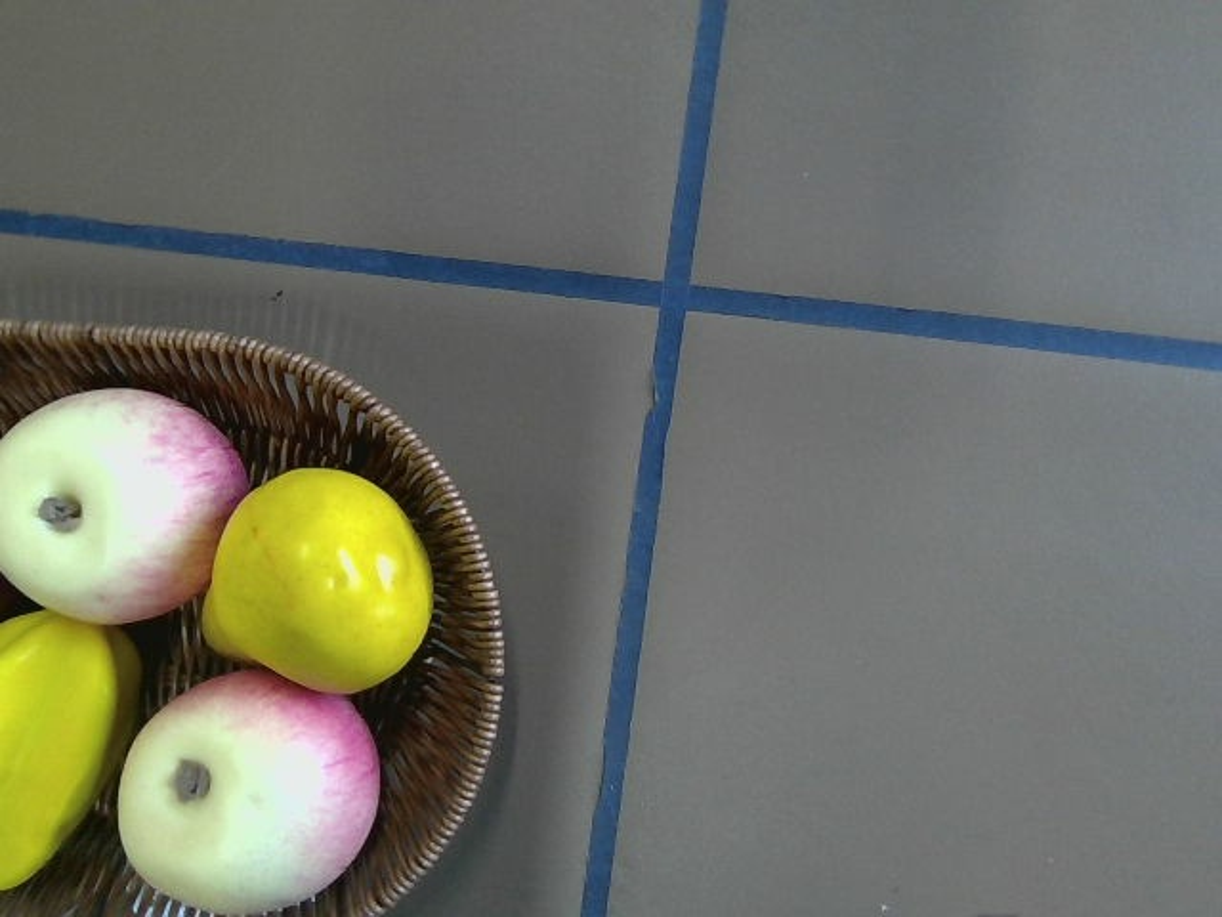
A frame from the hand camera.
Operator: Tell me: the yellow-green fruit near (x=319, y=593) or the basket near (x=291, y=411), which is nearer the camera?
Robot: the yellow-green fruit
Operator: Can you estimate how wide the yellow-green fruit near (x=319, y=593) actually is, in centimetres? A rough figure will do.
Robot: roughly 7 cm
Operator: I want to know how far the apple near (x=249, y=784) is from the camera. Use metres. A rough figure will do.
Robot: roughly 0.28 m
